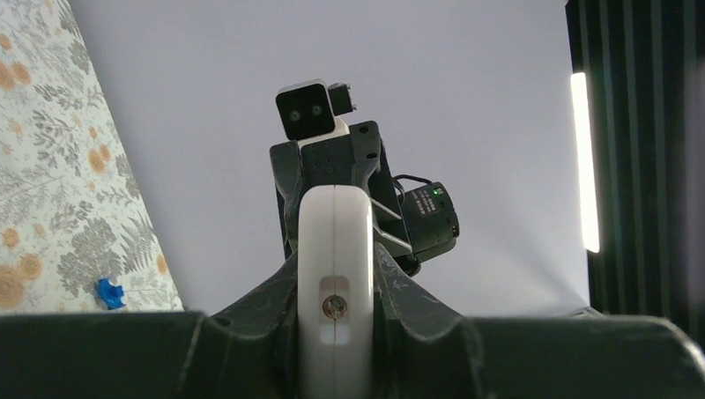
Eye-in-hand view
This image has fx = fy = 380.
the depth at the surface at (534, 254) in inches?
The surface at (534, 254) is at a depth of 36.1 inches.
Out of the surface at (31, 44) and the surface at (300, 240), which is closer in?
For the surface at (31, 44) versus the surface at (300, 240), closer to the camera is the surface at (300, 240).
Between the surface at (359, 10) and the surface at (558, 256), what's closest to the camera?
Of the surface at (359, 10) and the surface at (558, 256), the camera is closer to the surface at (359, 10).
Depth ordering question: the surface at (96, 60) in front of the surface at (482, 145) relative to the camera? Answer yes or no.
Yes.
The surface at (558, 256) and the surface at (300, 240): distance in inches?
The distance separating the surface at (558, 256) and the surface at (300, 240) is roughly 39.2 inches.
